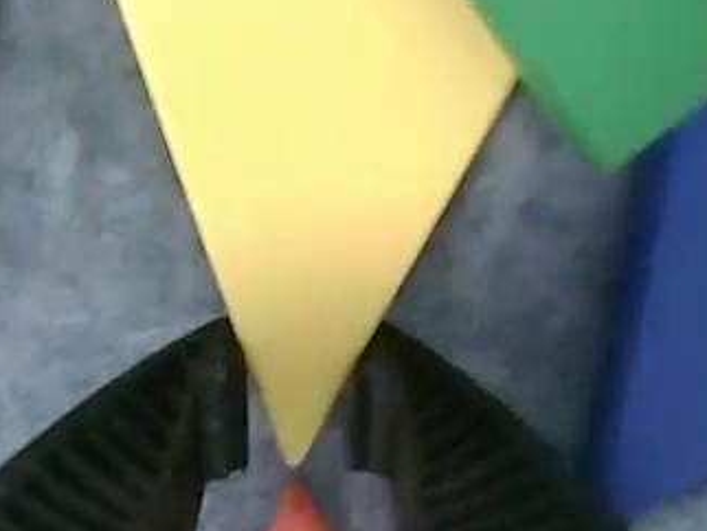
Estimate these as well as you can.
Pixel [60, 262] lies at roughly 5 inches from the camera.
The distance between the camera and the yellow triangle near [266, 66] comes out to 4 inches.
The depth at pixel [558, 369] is 5 inches.
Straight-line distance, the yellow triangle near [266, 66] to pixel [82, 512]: 2 inches.
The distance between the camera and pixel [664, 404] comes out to 5 inches.
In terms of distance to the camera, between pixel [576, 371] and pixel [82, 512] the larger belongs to pixel [576, 371].
